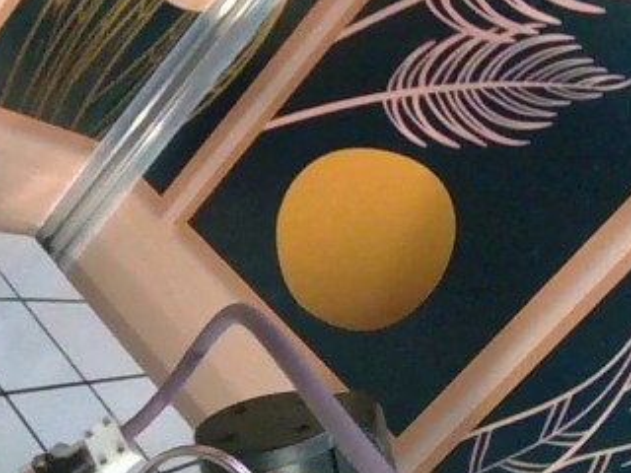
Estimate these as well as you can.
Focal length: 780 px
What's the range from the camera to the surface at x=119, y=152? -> The camera is 82.8 cm from the surface at x=119, y=152.
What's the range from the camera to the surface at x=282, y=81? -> The camera is 80.2 cm from the surface at x=282, y=81.
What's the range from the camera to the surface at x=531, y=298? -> The camera is 70.5 cm from the surface at x=531, y=298.
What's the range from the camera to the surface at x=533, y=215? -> The camera is 71.0 cm from the surface at x=533, y=215.
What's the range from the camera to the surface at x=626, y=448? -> The camera is 67.0 cm from the surface at x=626, y=448.
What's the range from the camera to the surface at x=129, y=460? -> The camera is 33.3 cm from the surface at x=129, y=460.
